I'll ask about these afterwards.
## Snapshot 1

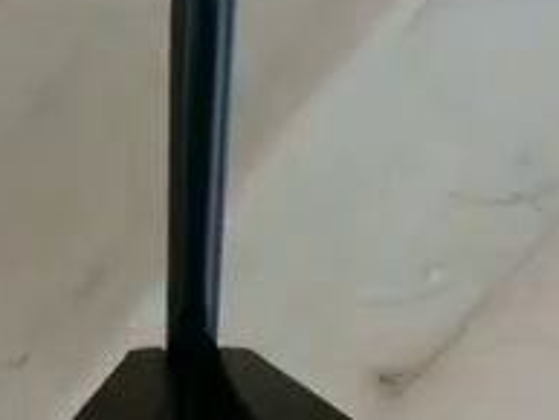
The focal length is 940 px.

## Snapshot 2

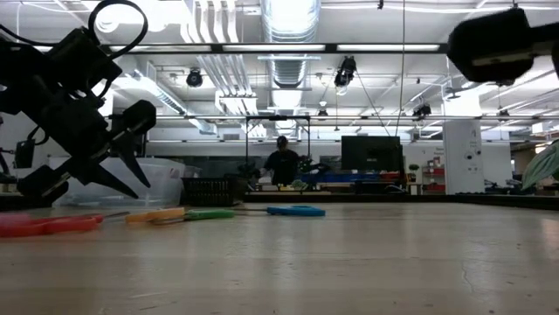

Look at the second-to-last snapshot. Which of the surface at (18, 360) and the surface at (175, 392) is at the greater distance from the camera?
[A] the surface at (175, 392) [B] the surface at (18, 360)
B
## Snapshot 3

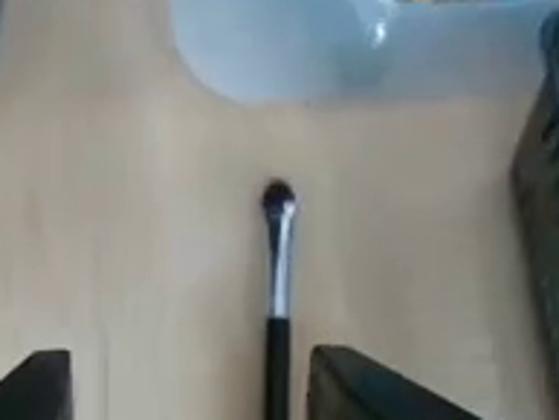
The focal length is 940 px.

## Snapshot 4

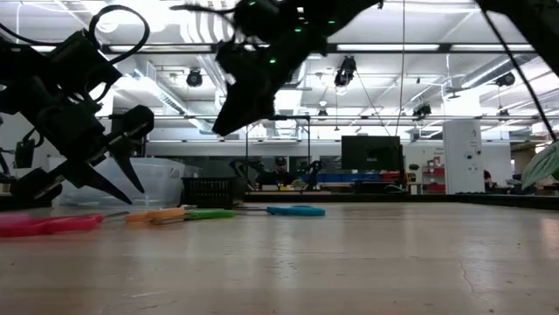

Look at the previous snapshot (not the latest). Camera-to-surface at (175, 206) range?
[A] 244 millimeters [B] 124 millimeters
A
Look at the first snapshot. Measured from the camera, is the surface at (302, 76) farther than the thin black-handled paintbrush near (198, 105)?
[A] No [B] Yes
B
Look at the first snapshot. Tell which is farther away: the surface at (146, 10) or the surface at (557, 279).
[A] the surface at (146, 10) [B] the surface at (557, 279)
B
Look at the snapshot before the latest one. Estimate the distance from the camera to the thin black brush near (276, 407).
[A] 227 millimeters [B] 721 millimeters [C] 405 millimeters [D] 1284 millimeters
A
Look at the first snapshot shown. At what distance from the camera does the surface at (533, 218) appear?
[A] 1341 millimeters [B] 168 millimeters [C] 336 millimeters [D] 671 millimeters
B
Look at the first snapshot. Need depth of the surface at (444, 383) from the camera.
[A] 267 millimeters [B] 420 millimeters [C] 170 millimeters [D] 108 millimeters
C
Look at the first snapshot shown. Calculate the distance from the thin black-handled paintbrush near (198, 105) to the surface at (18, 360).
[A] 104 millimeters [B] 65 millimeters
B
